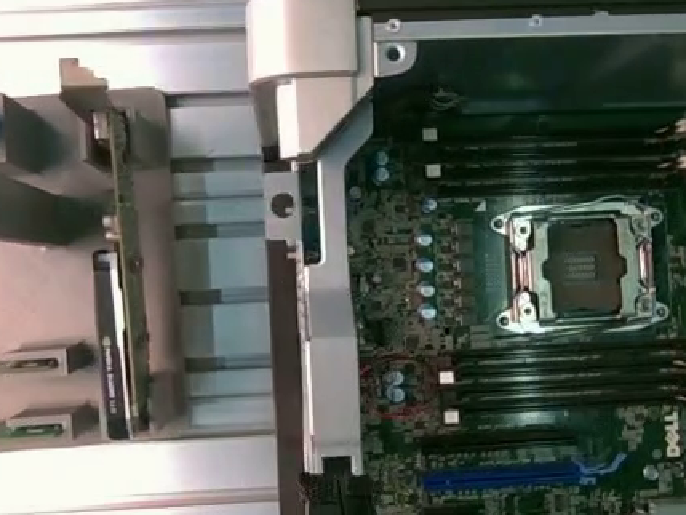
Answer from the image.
What distance separates the surface at (x=144, y=203) from the camera? Round it.
=> 37 cm
Where along the depth axis is the surface at (x=664, y=205), counting from the camera? Round it.
=> 38 cm
distance from camera to the surface at (x=371, y=403)? Round it.
=> 36 cm
Can you tell how far the surface at (x=47, y=8) is from the camera? Round it.
=> 37 cm
What depth would a depth sensor at the camera report for the surface at (x=66, y=40)? Round it.
=> 37 cm
How far back from the lens is the surface at (x=43, y=299)? Round it.
=> 36 cm
Depth to the surface at (x=538, y=344), please. Round it.
=> 37 cm
